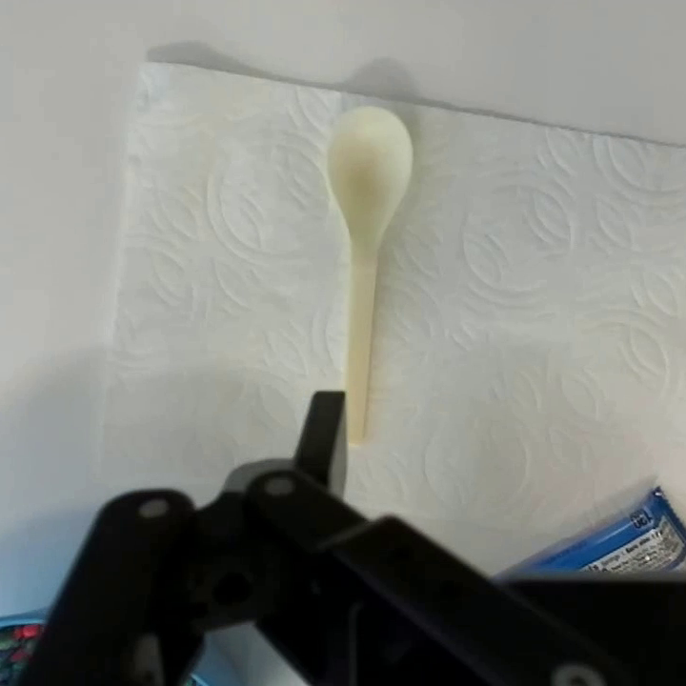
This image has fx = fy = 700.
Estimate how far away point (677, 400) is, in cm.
31.0
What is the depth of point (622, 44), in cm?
28.3
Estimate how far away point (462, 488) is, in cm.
32.0
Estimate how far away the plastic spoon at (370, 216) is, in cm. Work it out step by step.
Real size ~ 11.5 cm
Opposite edges: (370, 106), (370, 377)
Size in the image = 377 - 106 = 271 px
Depth = focal length * real size / size in the image = 700 * 11.5 / 271 = 29.7 cm
